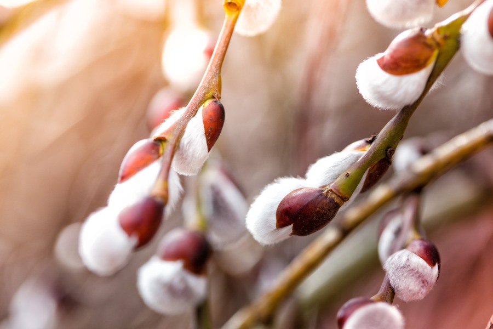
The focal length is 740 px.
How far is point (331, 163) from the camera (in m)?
0.097
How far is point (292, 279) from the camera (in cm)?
13.4
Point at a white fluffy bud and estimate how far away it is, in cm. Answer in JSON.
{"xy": [389, 85], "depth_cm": 9.3}
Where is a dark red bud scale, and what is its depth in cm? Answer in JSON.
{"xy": [307, 210], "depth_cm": 9.4}
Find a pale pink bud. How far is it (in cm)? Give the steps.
Position in the image: (175, 272)
Opposite edges: (158, 311), (195, 232)
Span in the image = sqrt((195 - 158)**2 + (311 - 232)**2) = 87 px
Actual span ~ 1.5 cm
Distance = focal length * actual span / span in the image = 740 * 1.5 / 87 = 12.8 cm
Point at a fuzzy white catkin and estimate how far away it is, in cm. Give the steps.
Position in the image: (222, 208)
Opposite edges: (214, 169), (229, 243)
Span in the image = sqrt((229 - 214)**2 + (243 - 169)**2) = 76 px
Actual span ~ 1.4 cm
Distance = focal length * actual span / span in the image = 740 * 1.4 / 76 = 13.6 cm
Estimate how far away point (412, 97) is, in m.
0.094
